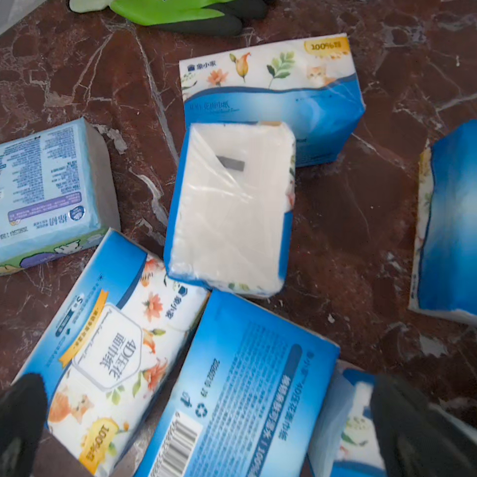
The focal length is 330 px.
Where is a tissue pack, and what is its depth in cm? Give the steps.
Position in the image: (31, 192)
Edges: (8, 142), (47, 261)
Apparent span = √((47 − 8)² + (261 − 142)²) = 125 px
True span ≈ 10.7 cm
Depth = focal length × true span / apparent span = 330 × 10.7 / 125 = 28.2 cm
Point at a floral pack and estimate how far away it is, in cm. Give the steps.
Position in the image: (104, 355)
Edges: (52, 320), (159, 388)
Apparent span = √((159 − 52)² + (388 − 320)²) = 127 px
True span ≈ 8.9 cm
Depth = focal length × true span / apparent span = 330 × 8.9 / 127 = 23.1 cm
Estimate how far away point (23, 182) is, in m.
0.286
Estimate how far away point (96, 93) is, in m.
0.378
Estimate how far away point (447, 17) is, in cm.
34.6
